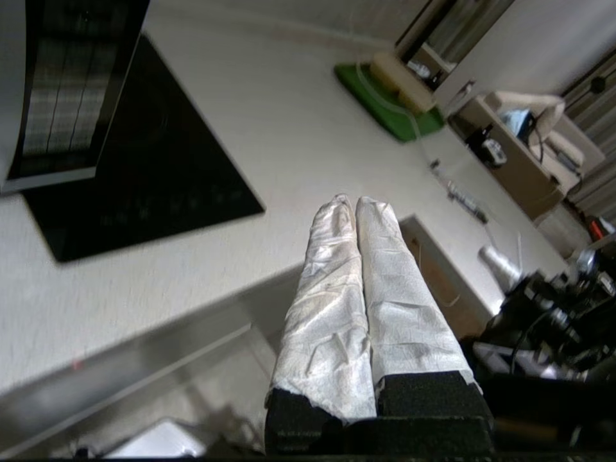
When you look at this picture and think about how far things are from the camera, which would you say is nearer, the spot at 0,242 or the black hob at pixel 153,173?
(1) the spot at 0,242
(2) the black hob at pixel 153,173
Answer:
1
When you look at this picture and think about how far things are from the camera, which would you say is nearer, the spot at 187,88 or the spot at 15,281?
(1) the spot at 15,281
(2) the spot at 187,88
Answer:
1
When you look at this picture and think about how far things are from the camera, which would you say is nearer, the spot at 52,299 or the spot at 251,218?
(1) the spot at 251,218
(2) the spot at 52,299
Answer:
2
